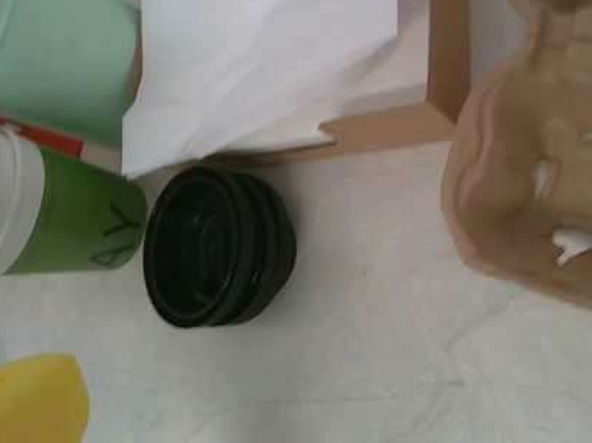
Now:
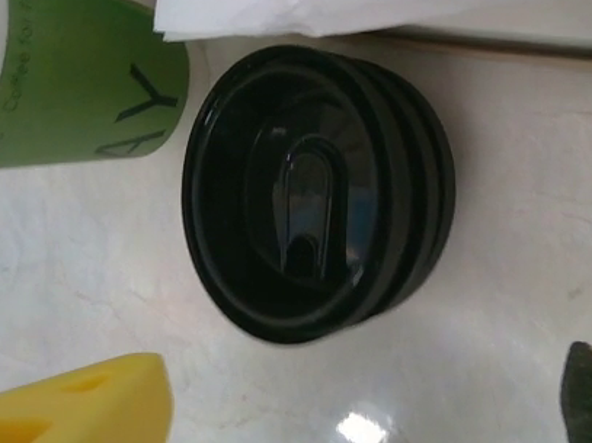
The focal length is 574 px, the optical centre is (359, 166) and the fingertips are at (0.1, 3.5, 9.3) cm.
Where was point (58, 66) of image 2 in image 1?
[69, 203]
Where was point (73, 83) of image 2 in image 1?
[77, 213]
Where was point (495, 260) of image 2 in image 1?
[322, 266]
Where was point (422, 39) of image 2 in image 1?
[265, 156]
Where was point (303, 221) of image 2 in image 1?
[209, 265]
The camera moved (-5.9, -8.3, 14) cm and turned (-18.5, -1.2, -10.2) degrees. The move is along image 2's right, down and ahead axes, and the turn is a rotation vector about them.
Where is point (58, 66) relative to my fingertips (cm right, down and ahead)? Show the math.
Match in image 1: (69, 203)
Lens distortion: small
With the camera's turn undone = (69, 203) rotated by (18.5, 1.2, 10.2) degrees = (86, -38)
Parallax in y = -38 − 66 = -104 px
Pixels from centre = -38 − 166 = -204 px
Depth = (focal length × move down − pixels from centre × move ahead) ÷ parallax = (574 × (-8.3) − (-204) × 14) ÷ (-104) = (-4764.2 − (-2856)) ÷ (-104) = -1908.2 ÷ (-104) = 18.3 cm
Right of the camera = (x − centre x) × depth ÷ focal length = (58 − 359) × 18.3 ÷ 574 = -9.6 cm
Down from the camera = (y − centre y) × depth ÷ focal length = (66 − 166) × 18.3 ÷ 574 = -3.2 cm
From the fingertips = (right, down, depth) − fingertips = (-9.6, -3.2, 18.3) − (0.1, 3.5, 9.3) = (-9.7, -6.7, 9.0) cm
Would closing now pinch that exact spot? no
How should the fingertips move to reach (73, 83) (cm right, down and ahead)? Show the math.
Match in image 1: (77, 213)
Lens distortion: small
With the camera's turn undone = (77, 213) rotated by (18.5, 1.2, 10.2) degrees = (94, -26)
Parallax in y = -26 − 83 = -109 px
Pixels from centre = -26 − 166 = -192 px
Depth = (focal length × move down − pixels from centre × move ahead) ÷ parallax = (574 × (-8.3) − (-192) × 14) ÷ (-109) = (-4764.2 − (-2688)) ÷ (-109) = -2076.2 ÷ (-109) = 19.0 cm
Right of the camera = (x − centre x) × depth ÷ focal length = (73 − 359) × 19.0 ÷ 574 = -9.5 cm
Down from the camera = (y − centre y) × depth ÷ focal length = (83 − 166) × 19.0 ÷ 574 = -2.7 cm
From the fingertips = (right, down, depth) − fingertips = (-9.5, -2.7, 19.0) − (0.1, 3.5, 9.3) = (-9.6, -6.2, 9.7) cm
Would closing now pinch that exact spot? no
